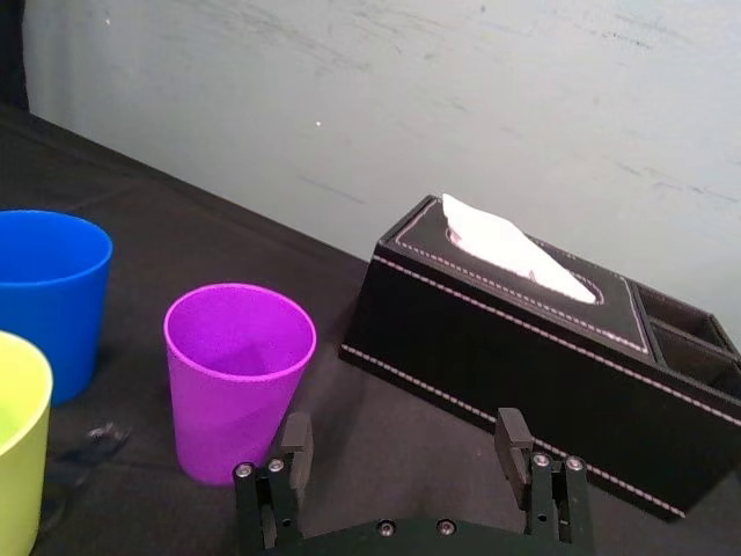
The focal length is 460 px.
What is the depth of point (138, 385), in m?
0.254
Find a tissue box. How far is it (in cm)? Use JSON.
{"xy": [623, 382], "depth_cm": 25.6}
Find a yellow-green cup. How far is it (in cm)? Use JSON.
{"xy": [24, 365], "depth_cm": 15.5}
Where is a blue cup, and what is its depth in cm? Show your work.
Pixel: (54, 255)
Edges: (56, 213), (56, 403)
Size in the image = 403 − 213 = 190 px
Actual size ≈ 9.5 cm
Depth = focal length × actual size / size in the image = 460 × 9.5 / 190 = 23.0 cm
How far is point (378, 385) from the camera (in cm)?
31.3
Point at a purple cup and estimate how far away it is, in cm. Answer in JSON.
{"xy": [240, 341], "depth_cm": 23.4}
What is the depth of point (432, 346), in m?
0.291
